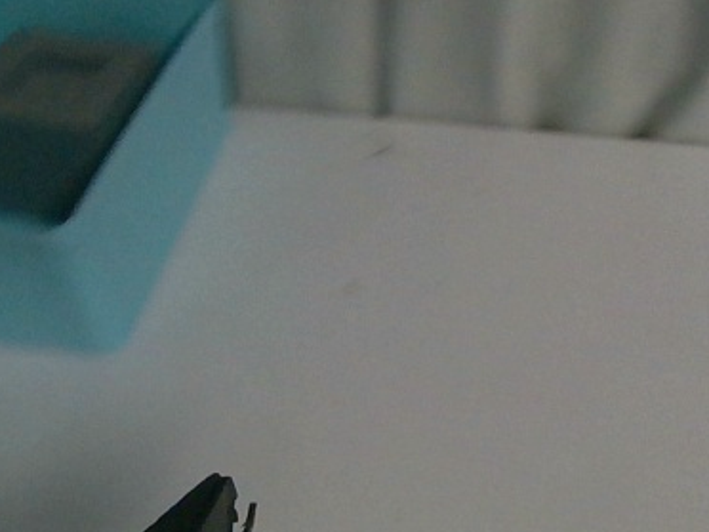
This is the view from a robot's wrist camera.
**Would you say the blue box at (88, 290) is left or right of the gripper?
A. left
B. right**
A. left

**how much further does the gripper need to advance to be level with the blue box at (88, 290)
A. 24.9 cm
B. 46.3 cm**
A. 24.9 cm

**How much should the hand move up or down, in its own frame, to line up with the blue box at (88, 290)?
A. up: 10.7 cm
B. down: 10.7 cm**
B. down: 10.7 cm

